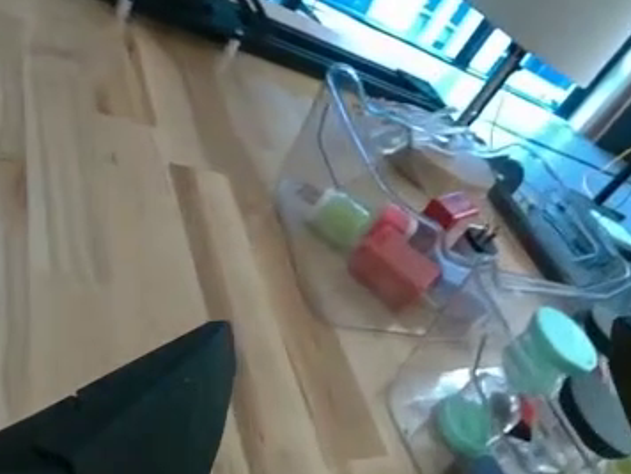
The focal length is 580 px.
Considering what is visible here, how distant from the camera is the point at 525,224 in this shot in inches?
24.94

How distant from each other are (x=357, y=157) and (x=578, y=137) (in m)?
4.499

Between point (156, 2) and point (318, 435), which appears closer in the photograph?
point (318, 435)

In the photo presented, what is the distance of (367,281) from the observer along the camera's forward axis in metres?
0.425

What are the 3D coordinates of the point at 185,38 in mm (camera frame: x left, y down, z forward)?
(123, -192, 572)

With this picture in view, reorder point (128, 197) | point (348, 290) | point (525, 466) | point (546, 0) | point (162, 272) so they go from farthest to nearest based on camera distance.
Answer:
1. point (546, 0)
2. point (348, 290)
3. point (128, 197)
4. point (162, 272)
5. point (525, 466)

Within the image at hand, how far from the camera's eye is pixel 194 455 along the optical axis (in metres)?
0.090

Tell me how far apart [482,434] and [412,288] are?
5.05 inches

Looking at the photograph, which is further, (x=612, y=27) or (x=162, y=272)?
(x=612, y=27)

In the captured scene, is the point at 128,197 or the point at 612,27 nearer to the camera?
the point at 128,197

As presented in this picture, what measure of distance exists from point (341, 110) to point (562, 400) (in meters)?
0.219

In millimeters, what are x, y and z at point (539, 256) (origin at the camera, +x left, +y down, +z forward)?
(-249, 22, 611)

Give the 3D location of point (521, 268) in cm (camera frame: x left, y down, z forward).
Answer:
(-22.0, 3.4, 58.9)

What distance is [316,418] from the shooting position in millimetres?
316

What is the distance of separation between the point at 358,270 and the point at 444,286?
7.0 cm

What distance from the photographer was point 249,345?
330mm

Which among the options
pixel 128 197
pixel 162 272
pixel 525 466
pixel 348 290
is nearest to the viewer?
pixel 525 466

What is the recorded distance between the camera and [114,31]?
509 millimetres

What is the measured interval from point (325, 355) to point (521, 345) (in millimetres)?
119

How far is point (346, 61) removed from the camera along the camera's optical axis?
0.746 meters

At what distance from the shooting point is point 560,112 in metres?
4.550

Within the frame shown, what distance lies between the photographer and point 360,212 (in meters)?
0.405

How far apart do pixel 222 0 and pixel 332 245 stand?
0.315 metres
